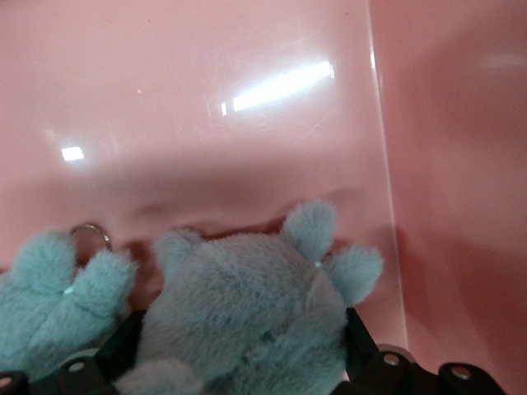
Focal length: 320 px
Operator: What's the move from fingertips to the plush at [246, 313], per gripper axis (mm)? Leave out the unit. Use signs: + is left and up and forward.
Robot: (-3, 23, -45)
